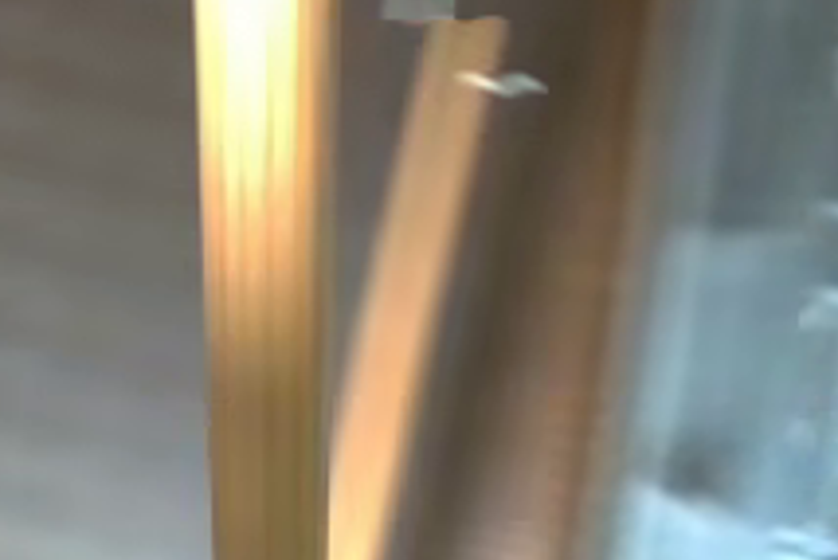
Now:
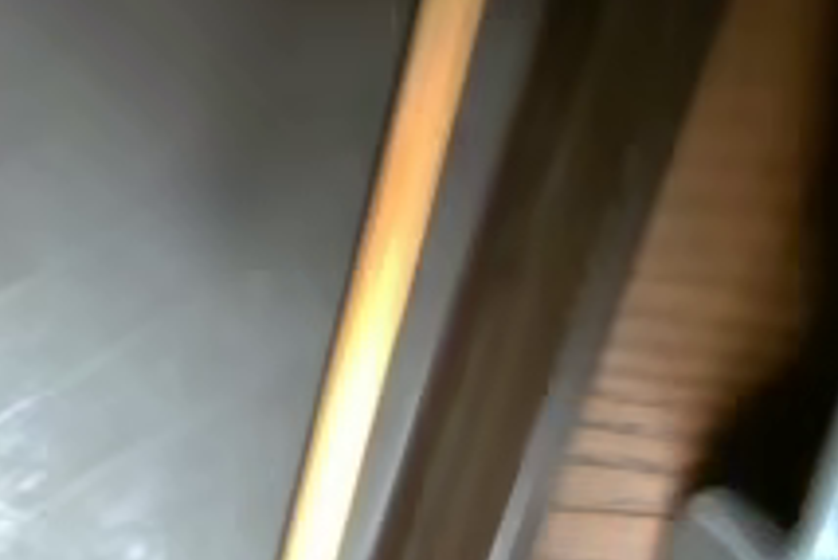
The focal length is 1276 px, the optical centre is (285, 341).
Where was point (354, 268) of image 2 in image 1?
[340, 456]
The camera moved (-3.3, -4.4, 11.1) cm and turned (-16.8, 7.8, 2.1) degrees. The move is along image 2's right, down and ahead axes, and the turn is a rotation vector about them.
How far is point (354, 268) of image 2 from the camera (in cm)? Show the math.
Same point in image 1: (340, 456)
Lens distortion: small
With the camera's turn undone = (340, 456) rotated by (16.8, -7.8, -2.1) degrees = (161, 78)
Shift in x = 161 - 354 = -193 px
Pixels from centre = 161 - 285 = -124 px
Depth = (focal length * move right - pixels from centre * move ahead) / shift = (1276 * (-3.3) - (-124) * 11.1) / (-193) = (-4210.8 - (-1376.4)) / (-193) = -2834.4 / (-193) = 14.7 cm
